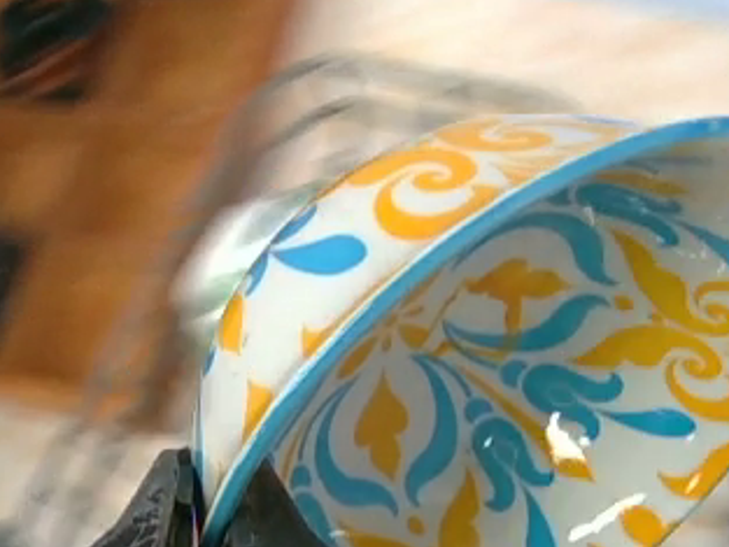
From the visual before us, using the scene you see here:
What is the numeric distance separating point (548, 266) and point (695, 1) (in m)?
0.381

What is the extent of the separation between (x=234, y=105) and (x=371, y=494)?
35.0cm

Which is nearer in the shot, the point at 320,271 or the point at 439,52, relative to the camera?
the point at 320,271

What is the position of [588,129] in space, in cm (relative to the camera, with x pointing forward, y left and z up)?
(12.7, -2.9, 1.9)

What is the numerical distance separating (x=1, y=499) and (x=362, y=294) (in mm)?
432

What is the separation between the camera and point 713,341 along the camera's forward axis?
0.611ft

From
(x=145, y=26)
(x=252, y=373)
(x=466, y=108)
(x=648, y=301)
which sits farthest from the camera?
(x=145, y=26)

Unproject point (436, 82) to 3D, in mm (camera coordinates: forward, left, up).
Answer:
(530, -39, 106)

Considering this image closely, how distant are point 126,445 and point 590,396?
13.08 inches

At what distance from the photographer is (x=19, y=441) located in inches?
19.26

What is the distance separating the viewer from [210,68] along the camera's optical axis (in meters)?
0.572

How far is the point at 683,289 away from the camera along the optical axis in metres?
0.185

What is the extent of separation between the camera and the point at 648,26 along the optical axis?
51.4 centimetres

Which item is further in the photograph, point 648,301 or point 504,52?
point 504,52

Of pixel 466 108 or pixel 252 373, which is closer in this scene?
pixel 252 373

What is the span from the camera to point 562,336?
0.196 metres

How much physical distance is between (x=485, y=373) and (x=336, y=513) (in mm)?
45

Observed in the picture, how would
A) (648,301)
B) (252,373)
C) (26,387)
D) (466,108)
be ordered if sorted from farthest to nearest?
(466,108) → (26,387) → (648,301) → (252,373)

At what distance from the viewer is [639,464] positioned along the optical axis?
7.58 inches

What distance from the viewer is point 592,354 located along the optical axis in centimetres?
19.5

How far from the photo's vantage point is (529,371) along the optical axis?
199 millimetres

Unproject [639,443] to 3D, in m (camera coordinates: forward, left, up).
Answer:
(0.193, -0.056, -0.035)

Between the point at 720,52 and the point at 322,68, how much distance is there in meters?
0.213
